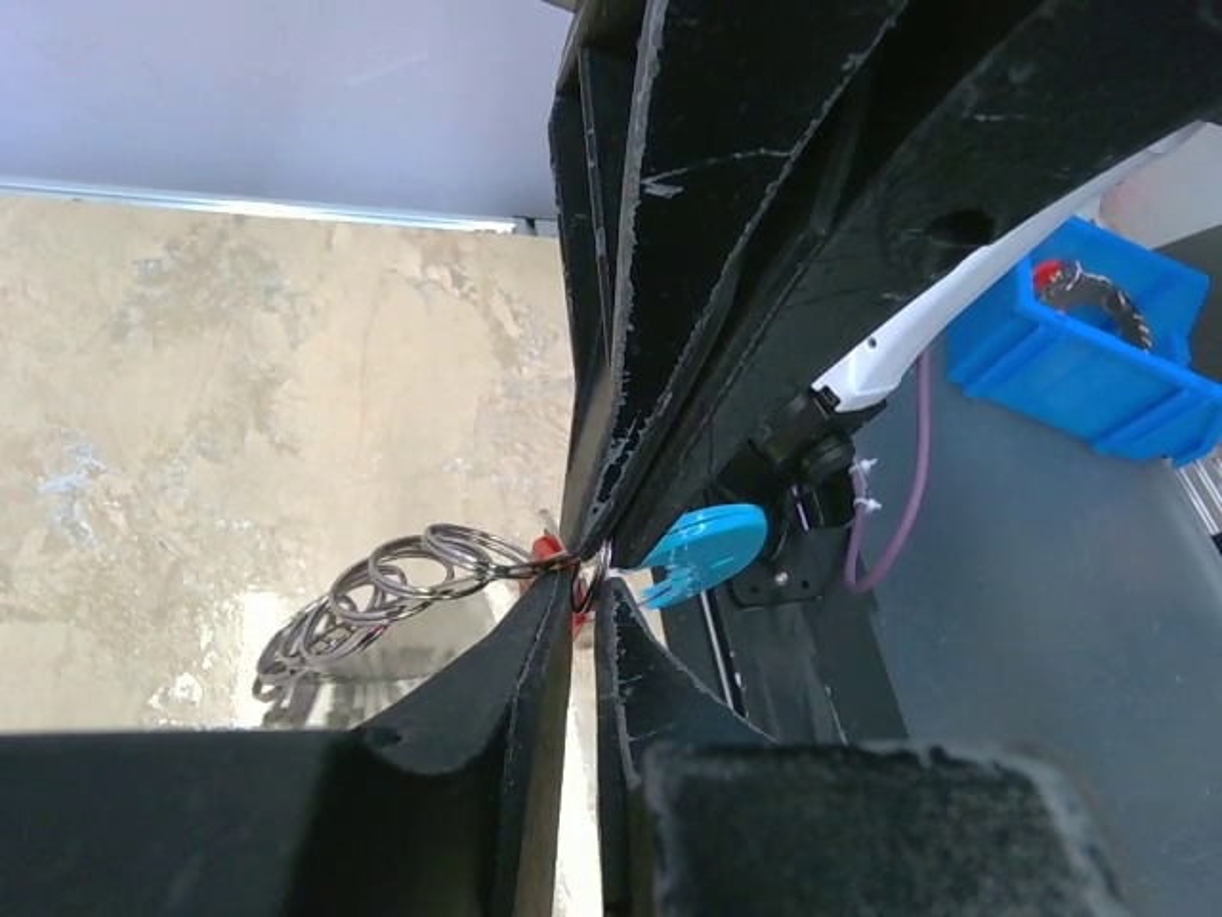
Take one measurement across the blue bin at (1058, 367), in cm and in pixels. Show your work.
Physical size ≈ 17.9 cm
Edge pixels: (1063, 430), (1142, 250)
Size in the image = sqrt((1142 - 1063)^2 + (430 - 250)^2) = 197 px
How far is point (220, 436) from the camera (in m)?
0.46
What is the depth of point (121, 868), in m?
0.03
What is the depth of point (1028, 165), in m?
0.07
